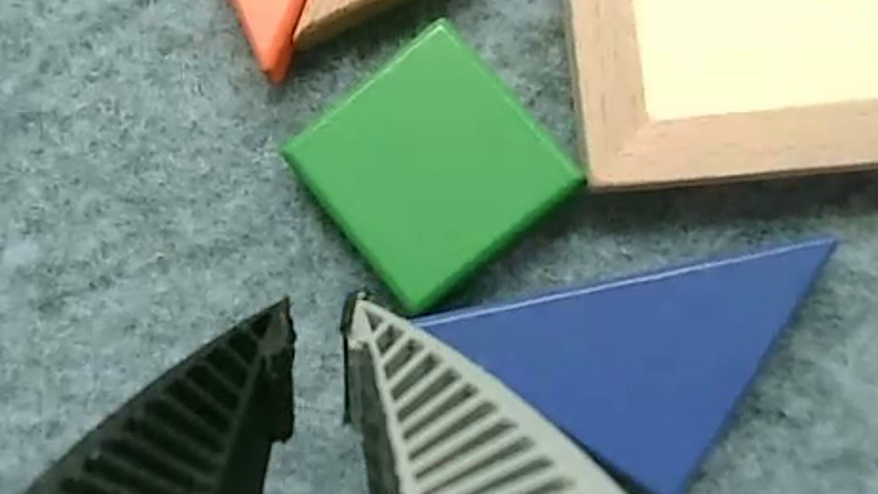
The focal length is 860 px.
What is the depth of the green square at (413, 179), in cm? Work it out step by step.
Physical size ~ 3.5 cm
Edges: (346, 234), (516, 97)
Apparent size = sqrt((516 - 346)**2 + (234 - 97)**2) = 218 px
Depth = focal length * physical size / apparent size = 860 * 3.5 / 218 = 13.8 cm
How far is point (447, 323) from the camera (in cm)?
13.3
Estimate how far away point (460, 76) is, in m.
0.138
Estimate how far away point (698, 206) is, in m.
0.138
